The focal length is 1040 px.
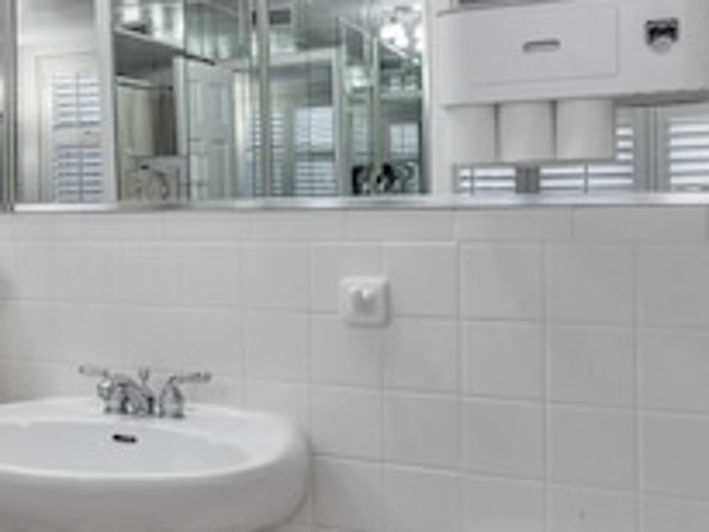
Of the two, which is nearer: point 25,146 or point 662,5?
point 662,5

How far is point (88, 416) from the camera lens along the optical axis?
1673 mm

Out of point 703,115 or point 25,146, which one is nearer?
point 703,115

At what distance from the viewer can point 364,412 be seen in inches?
64.8

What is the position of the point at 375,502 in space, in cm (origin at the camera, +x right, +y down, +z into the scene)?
(2, 36, 165)

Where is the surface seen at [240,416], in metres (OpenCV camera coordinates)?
(-0.19, 0.24, 1.67)

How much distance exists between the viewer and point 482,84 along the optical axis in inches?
64.3

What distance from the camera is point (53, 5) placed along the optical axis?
6.14ft

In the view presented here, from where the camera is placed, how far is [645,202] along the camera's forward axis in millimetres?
1544

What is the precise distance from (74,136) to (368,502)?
2.67 feet

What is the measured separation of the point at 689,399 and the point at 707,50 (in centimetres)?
46

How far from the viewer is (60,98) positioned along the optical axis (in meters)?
1.86

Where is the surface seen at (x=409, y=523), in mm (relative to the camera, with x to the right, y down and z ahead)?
(70, 384, 1633)

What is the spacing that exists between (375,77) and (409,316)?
1.22ft

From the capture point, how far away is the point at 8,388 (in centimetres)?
183

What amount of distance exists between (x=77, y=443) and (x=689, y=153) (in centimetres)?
98

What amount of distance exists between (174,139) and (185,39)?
18cm

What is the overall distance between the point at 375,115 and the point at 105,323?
1.88 feet

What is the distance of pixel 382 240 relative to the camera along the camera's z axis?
1.63 metres

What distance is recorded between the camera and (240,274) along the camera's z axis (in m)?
1.70
